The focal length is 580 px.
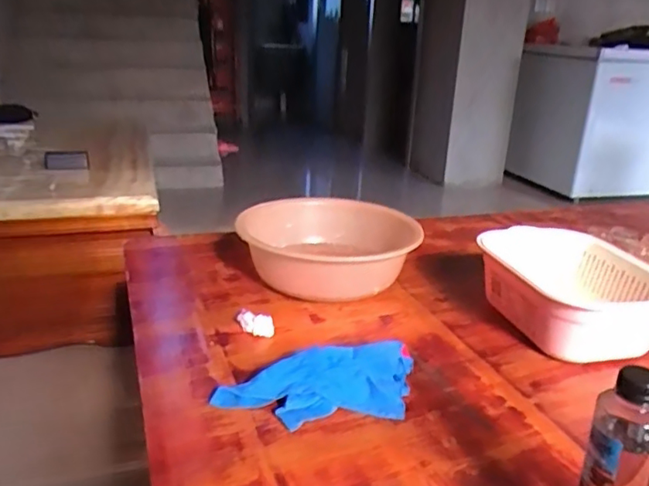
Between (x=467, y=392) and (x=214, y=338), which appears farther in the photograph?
(x=214, y=338)

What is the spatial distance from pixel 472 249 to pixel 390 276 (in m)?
0.338

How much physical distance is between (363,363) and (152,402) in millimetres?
269

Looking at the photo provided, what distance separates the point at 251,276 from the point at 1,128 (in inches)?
73.66

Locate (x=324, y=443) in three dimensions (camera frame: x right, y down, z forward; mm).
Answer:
(0, 227, 660)

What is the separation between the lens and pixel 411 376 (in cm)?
78.9

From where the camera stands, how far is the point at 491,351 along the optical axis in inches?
34.15

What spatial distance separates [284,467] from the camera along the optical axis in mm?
621

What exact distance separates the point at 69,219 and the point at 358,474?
4.239 feet

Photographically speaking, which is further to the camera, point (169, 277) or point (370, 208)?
point (370, 208)

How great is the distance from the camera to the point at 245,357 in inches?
32.70

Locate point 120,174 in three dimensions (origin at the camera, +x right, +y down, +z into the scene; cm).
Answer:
(-61.0, -20.5, 174.4)

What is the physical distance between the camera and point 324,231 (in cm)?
116.7

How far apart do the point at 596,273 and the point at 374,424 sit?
54.1 centimetres

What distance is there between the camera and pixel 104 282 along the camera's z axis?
1704 millimetres

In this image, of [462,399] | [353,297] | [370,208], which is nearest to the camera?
[462,399]

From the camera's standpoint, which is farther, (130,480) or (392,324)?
(130,480)

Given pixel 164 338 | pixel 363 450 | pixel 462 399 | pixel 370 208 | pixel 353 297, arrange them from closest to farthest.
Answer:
pixel 363 450, pixel 462 399, pixel 164 338, pixel 353 297, pixel 370 208

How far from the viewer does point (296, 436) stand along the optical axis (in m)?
0.670

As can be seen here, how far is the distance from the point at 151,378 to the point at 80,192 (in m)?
1.238

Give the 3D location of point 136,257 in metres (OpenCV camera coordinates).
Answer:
(-0.362, 0.028, 1.123)

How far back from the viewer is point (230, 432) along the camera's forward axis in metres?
0.665

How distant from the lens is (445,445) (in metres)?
0.666
